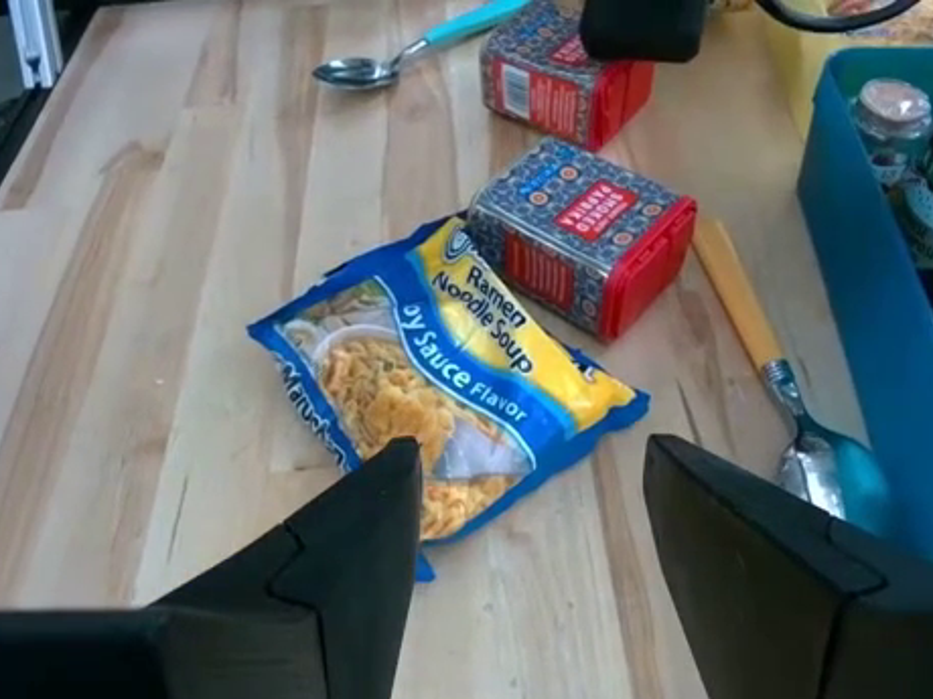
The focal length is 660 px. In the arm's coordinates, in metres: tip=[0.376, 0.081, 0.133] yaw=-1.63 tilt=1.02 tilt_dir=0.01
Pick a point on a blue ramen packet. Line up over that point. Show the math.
Blue ramen packet: pixel (428, 385)
Spot straight below the gripper: (562, 674)
Offset right in the image ≈ -0.044 m
Offset up in the image ≈ 0.096 m
Image right, in the arm's axes = (cos(yaw), sin(yaw)) = (cos(-1.63), sin(-1.63)) = (-0.059, -0.998)
Image up, in the arm's axes = (-sin(yaw), cos(yaw)) = (0.998, -0.059)
Move = offset right × image right + offset up × image up = -0.044 × (-0.059, -0.998) + 0.096 × (0.998, -0.059) = (0.098, 0.038) m
New position = tip + move = (0.376, 0.081) + (0.098, 0.038) = (0.474, 0.119) m
Length of the move = √(0.098² + 0.038²) = 0.105 m
Lined up to begin with (within 0.02 m)? 0.105 ≥ 0.02, so no
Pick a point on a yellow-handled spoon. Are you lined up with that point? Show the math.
Yellow-handled spoon: pixel (763, 335)
Spot straight below the gripper: (562, 674)
Offset right in the image ≈ 0.098 m
Offset up in the image ≈ 0.135 m
Image right, in the arm's axes = (cos(yaw), sin(yaw)) = (cos(-1.63), sin(-1.63)) = (-0.059, -0.998)
Image up, in the arm's axes = (-sin(yaw), cos(yaw)) = (0.998, -0.059)
Move = offset right × image right + offset up × image up = 0.098 × (-0.059, -0.998) + 0.135 × (0.998, -0.059) = (0.129, -0.106) m
New position = tip + move = (0.376, 0.081) + (0.129, -0.106) = (0.505, -0.025) m
Length of the move = √(0.129² + (-0.106)²) = 0.167 m
Lined up (within 0.02 m)? 0.167 ≥ 0.02, so no
